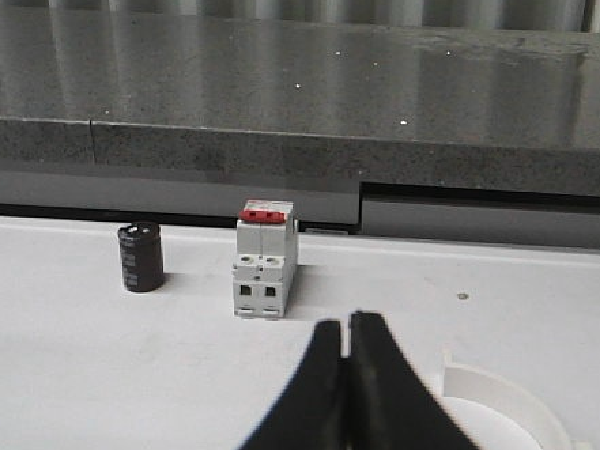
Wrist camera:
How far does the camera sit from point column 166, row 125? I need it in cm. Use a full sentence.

The camera is separated from point column 166, row 125 by 57.0 centimeters.

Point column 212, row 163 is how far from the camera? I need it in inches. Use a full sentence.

Point column 212, row 163 lies at roughly 22.6 inches from the camera.

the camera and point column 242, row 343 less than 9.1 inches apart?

No.

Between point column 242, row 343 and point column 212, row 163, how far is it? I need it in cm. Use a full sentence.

The distance of point column 212, row 163 from point column 242, row 343 is about 17.9 centimeters.

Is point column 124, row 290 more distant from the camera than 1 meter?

No.

